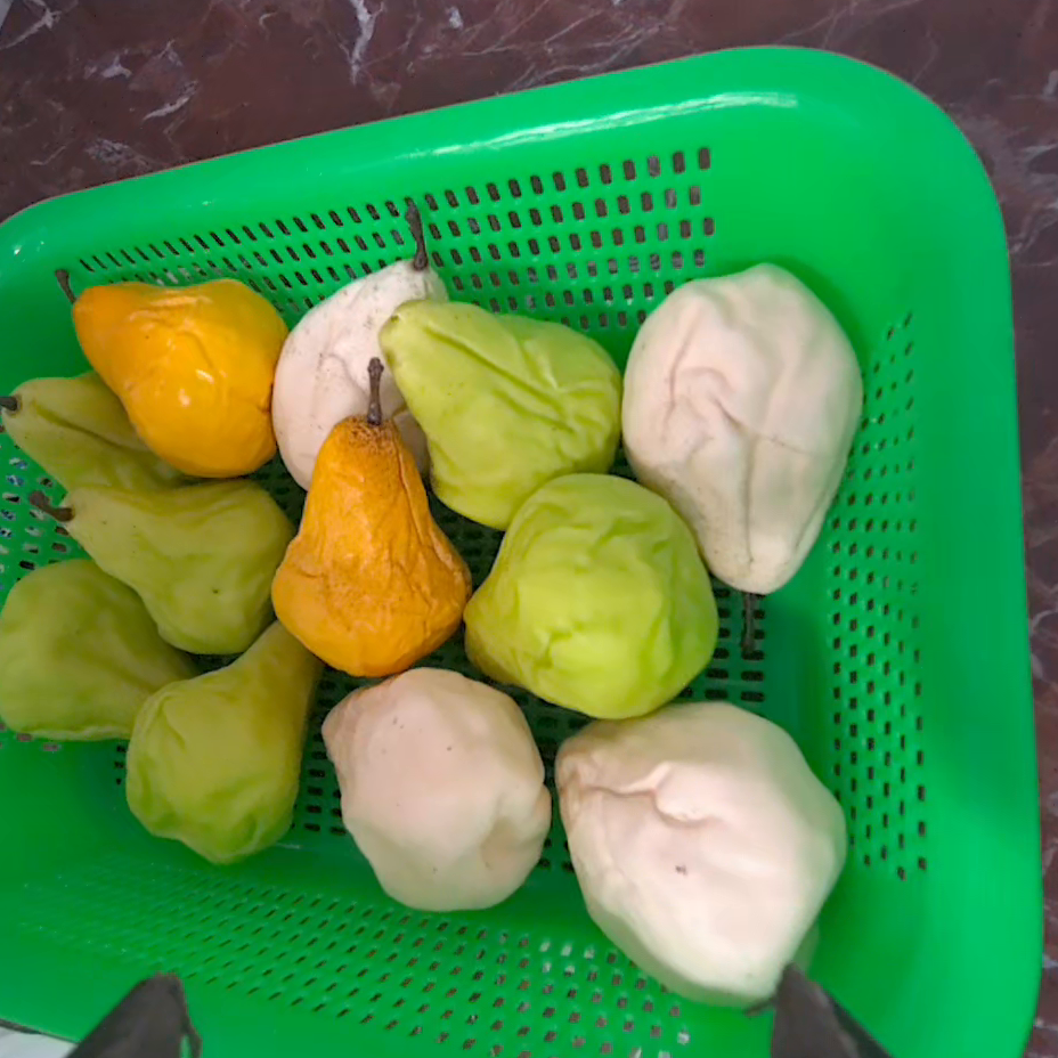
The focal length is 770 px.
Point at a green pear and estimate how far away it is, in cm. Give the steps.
Location: (217, 742)
Endpoints: (135, 721), (301, 754)
Apparent span = √((301 - 135)² + (754 - 721)²) = 169 px
True span ≈ 5.7 cm
Distance = focal length · true span / apparent span = 770 · 5.7 / 169 = 26.0 cm
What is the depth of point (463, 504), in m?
0.260
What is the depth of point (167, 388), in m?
0.273
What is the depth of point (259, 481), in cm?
31.9
